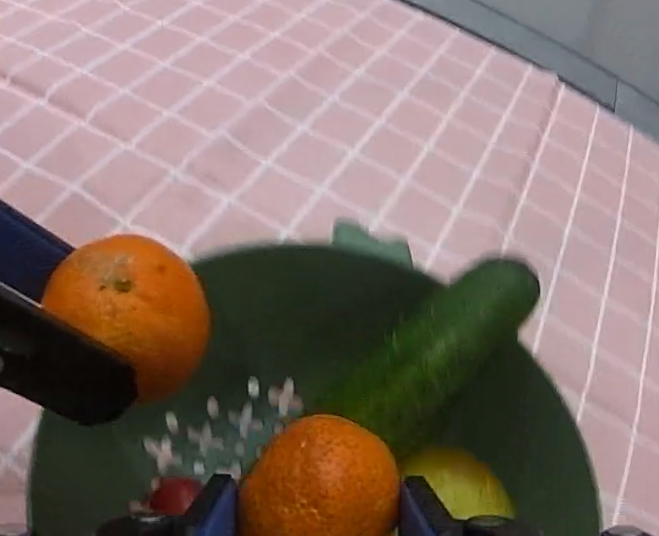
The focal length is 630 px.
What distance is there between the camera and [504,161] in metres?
0.472

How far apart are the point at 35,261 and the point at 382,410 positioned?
5.01 inches

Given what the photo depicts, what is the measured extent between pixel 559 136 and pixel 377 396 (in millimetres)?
385

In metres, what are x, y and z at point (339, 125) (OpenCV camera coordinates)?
(0.007, -0.102, 0.445)

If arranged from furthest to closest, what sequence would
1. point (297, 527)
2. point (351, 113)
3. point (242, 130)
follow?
point (351, 113) > point (242, 130) > point (297, 527)

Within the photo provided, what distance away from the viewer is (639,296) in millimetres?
417

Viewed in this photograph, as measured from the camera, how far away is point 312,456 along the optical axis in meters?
0.140

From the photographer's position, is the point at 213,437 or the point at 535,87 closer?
the point at 213,437

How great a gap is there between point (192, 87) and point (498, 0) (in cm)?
147.6

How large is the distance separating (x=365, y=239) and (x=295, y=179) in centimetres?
14.8

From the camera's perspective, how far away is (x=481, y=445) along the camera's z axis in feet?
0.845

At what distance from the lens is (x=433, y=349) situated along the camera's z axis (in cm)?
22.1

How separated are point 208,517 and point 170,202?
10.66 inches

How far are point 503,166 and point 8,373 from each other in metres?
0.418

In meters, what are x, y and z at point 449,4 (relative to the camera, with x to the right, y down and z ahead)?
(0.334, -0.743, 1.643)

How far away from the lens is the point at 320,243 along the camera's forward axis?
25.3 cm

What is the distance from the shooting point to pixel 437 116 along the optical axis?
1.590 feet

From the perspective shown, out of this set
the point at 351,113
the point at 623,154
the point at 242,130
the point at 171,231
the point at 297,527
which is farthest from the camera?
the point at 623,154

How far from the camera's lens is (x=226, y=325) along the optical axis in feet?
0.857

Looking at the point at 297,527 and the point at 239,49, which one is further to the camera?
the point at 239,49

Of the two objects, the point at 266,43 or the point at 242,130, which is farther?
the point at 266,43

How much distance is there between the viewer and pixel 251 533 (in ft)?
0.456

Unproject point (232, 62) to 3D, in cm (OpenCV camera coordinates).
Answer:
(-7.4, -16.0, 46.8)
